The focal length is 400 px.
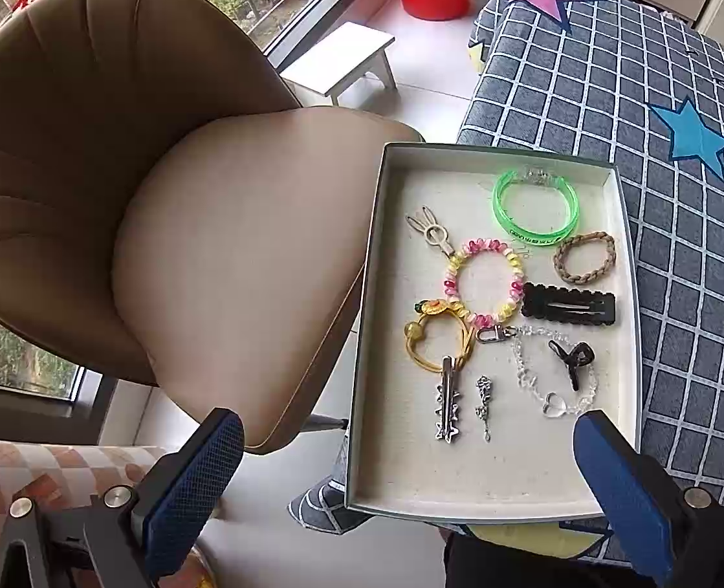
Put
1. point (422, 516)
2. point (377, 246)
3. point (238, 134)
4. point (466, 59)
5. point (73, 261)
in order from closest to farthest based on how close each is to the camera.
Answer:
point (422, 516) < point (377, 246) < point (73, 261) < point (238, 134) < point (466, 59)

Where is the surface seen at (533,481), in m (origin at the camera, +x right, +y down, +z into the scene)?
(0.126, 0.143, 0.257)

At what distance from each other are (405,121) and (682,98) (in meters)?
0.825

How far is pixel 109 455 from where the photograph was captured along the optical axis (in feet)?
1.903

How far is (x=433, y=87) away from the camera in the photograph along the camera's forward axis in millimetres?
1102

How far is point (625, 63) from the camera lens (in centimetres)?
36.3

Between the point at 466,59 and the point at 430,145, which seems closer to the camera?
the point at 430,145

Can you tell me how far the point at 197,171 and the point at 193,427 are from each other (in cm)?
65.4

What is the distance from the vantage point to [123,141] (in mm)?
518

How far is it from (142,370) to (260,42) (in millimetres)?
982

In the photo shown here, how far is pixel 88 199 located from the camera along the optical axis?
1.648 feet

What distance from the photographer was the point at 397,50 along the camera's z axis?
1.180 metres

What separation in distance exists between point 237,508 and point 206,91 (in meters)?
0.884

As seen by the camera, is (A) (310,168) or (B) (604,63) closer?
(B) (604,63)

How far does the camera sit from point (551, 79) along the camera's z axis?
0.369 meters

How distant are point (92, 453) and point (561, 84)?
0.887 m

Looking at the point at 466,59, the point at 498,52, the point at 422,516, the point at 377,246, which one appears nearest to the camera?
the point at 422,516

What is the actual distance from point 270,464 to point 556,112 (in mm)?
887

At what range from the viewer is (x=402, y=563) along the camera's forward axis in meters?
0.739

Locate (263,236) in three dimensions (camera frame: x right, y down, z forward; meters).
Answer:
(-0.129, -0.074, 0.505)

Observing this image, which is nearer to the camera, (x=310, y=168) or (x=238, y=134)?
(x=310, y=168)

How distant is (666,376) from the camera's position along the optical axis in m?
0.261

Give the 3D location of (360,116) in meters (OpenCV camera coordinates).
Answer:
(-0.007, -0.259, 0.543)
